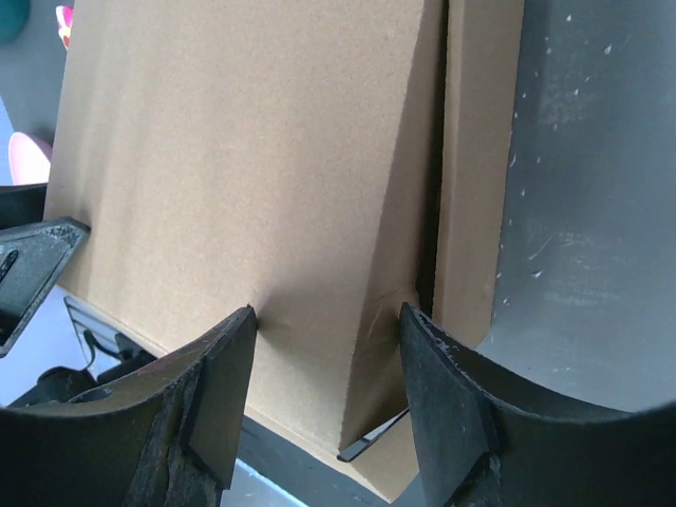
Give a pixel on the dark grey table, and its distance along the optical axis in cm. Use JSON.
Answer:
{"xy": [581, 211], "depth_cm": 17.6}

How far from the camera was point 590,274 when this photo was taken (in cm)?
18.2

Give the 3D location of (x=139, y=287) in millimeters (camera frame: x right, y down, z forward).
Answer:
(-97, 15, 201)

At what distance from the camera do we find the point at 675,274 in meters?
0.163

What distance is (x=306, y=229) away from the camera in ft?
0.465

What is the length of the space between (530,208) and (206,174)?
14.5 cm

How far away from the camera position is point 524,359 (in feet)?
0.710

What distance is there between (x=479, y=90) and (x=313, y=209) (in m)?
0.073

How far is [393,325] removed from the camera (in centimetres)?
14.2

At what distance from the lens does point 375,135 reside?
127mm

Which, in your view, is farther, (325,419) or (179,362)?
(325,419)

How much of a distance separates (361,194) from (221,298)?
0.075 metres

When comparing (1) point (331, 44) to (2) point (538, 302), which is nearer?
(1) point (331, 44)

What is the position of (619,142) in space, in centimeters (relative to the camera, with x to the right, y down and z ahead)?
(11.0, -4.5, 16.0)

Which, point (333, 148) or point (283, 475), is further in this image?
point (283, 475)

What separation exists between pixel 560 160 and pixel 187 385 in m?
0.169

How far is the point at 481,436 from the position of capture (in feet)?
0.225

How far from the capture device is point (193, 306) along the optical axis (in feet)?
0.578
